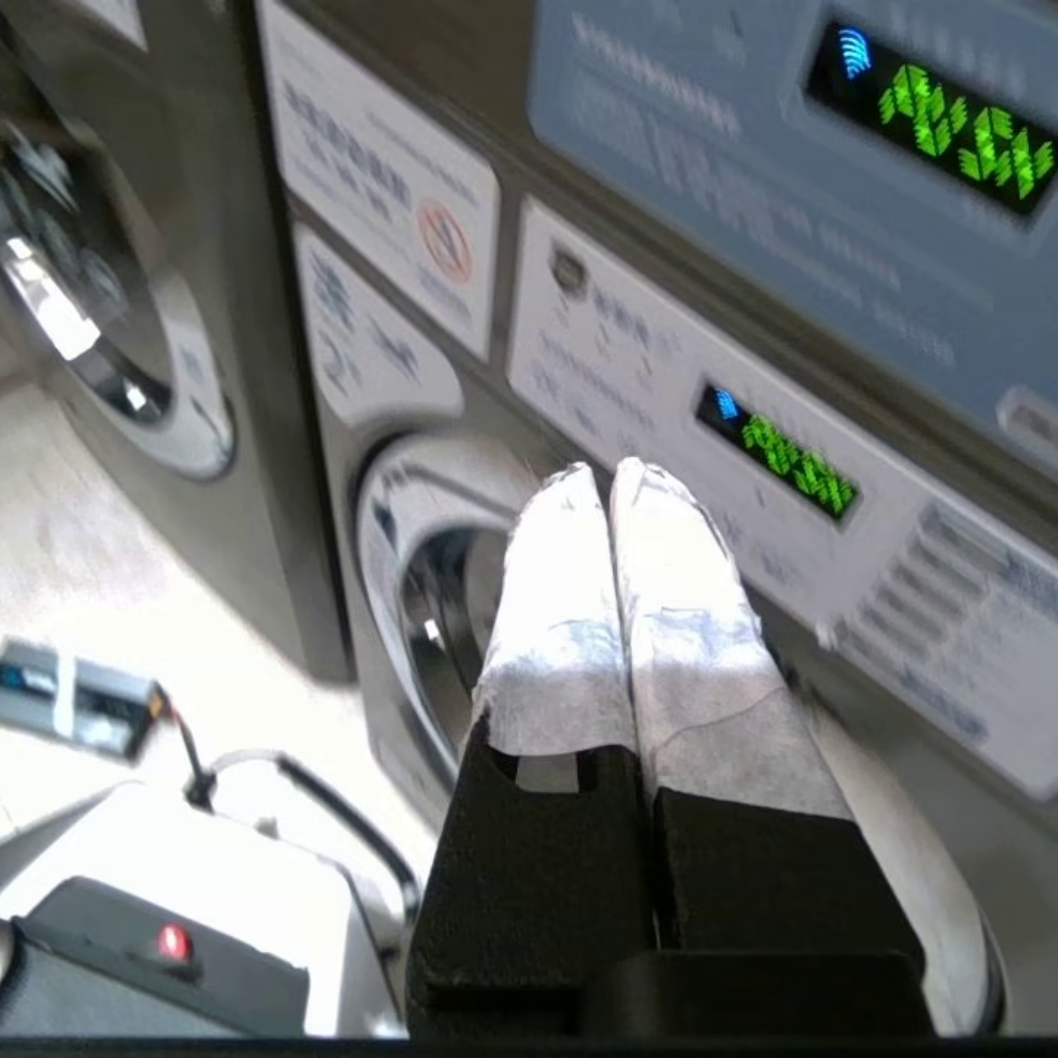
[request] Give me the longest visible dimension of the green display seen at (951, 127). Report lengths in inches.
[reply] 2.6 inches
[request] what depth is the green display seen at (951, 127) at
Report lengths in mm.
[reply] 231 millimeters
